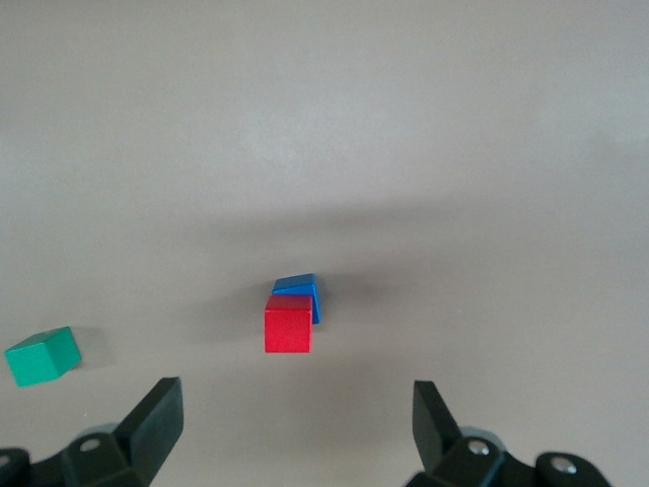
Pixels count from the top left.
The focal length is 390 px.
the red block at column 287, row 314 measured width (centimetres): 5
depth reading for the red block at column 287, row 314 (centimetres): 41
